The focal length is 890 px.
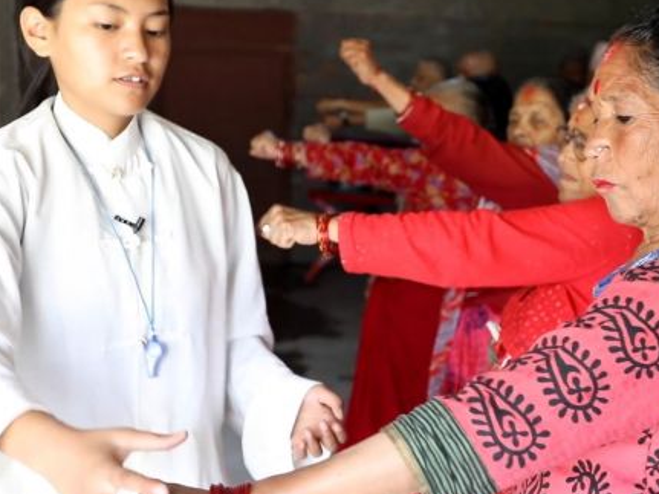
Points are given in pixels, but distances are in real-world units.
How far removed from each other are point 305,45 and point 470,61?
113 inches

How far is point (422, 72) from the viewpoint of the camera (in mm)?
5427

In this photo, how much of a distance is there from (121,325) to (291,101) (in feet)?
22.7

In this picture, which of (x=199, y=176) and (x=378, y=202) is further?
(x=378, y=202)

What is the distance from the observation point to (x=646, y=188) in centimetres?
119

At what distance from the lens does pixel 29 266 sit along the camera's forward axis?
121 centimetres

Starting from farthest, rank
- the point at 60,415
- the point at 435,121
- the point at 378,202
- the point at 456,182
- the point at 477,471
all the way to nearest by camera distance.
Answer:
the point at 378,202 → the point at 456,182 → the point at 435,121 → the point at 60,415 → the point at 477,471

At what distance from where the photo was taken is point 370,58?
8.09ft

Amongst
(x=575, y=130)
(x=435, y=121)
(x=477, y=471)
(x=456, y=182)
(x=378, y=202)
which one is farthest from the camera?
(x=378, y=202)

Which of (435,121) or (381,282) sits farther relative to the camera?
(381,282)

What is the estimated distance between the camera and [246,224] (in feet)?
4.99

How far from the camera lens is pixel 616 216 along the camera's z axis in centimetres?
126

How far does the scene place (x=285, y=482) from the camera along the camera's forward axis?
1.01m

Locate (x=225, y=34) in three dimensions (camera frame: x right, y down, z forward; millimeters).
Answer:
(-890, -1829, 7769)

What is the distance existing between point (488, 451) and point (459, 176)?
1566 mm

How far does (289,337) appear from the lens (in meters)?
5.85

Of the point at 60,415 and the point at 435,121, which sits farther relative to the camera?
the point at 435,121

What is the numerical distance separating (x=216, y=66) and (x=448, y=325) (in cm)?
553

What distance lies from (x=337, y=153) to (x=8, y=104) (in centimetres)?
248

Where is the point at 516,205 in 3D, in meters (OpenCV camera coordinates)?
(0.53, -0.12, 2.50)

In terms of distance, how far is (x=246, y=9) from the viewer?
25.4 ft

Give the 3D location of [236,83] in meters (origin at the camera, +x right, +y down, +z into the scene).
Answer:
(-0.81, -1.43, 7.90)

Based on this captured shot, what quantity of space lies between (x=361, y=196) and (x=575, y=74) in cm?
198
